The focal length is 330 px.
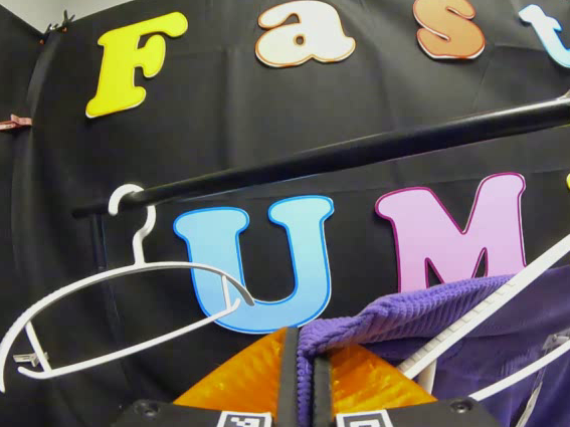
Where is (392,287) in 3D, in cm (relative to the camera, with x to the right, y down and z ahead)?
(21.8, 17.8, 62.1)

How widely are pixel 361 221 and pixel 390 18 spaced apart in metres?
0.575

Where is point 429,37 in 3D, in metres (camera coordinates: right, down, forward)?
(0.355, -0.480, 0.616)

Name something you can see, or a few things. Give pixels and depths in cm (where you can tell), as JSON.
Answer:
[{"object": "black rail", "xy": [422, 139], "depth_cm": 16.7}, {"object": "empty hanger", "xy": [111, 313]}]

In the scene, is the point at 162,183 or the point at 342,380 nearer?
the point at 342,380

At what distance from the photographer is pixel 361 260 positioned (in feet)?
2.052

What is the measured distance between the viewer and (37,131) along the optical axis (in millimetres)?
694

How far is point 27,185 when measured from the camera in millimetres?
673

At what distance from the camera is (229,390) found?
0.294 feet

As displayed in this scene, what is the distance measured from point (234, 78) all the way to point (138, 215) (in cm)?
41.2

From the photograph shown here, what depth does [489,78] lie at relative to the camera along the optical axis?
1.970 ft

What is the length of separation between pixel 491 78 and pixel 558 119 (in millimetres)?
667

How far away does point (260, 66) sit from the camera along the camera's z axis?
65.7cm

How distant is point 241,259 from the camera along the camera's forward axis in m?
0.645

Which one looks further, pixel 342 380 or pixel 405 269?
pixel 405 269

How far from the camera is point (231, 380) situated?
0.317ft

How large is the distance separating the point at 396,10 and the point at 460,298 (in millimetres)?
827

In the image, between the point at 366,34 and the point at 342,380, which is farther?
the point at 366,34
